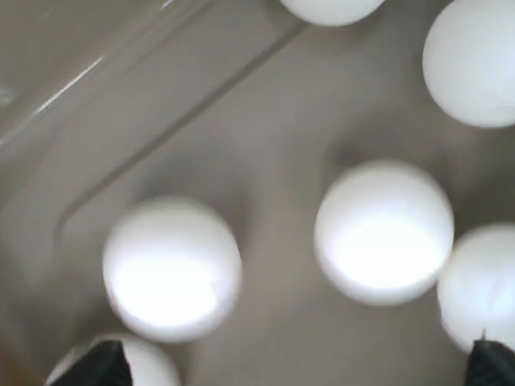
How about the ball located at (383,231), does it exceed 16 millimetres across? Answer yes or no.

yes

